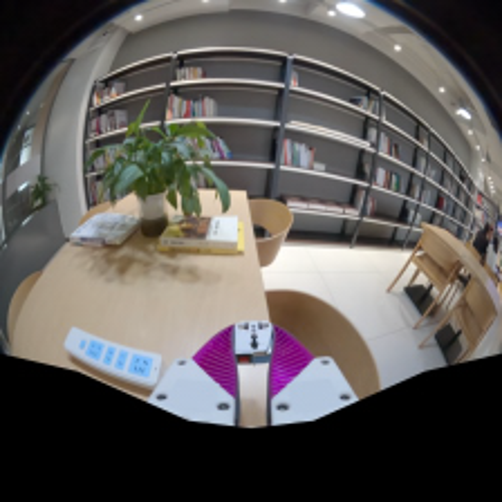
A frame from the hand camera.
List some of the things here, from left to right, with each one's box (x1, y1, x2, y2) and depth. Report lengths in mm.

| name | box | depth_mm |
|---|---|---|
| white power strip | [65, 327, 161, 388] | 197 |
| white book | [69, 213, 139, 247] | 504 |
| wooden chair | [78, 202, 112, 226] | 784 |
| green potted plant | [85, 101, 231, 238] | 370 |
| white book | [159, 215, 238, 249] | 525 |
| wooden chair | [249, 199, 294, 267] | 977 |
| wooden chair | [267, 291, 381, 399] | 413 |
| white book | [285, 195, 307, 208] | 1886 |
| white book | [307, 199, 325, 211] | 1904 |

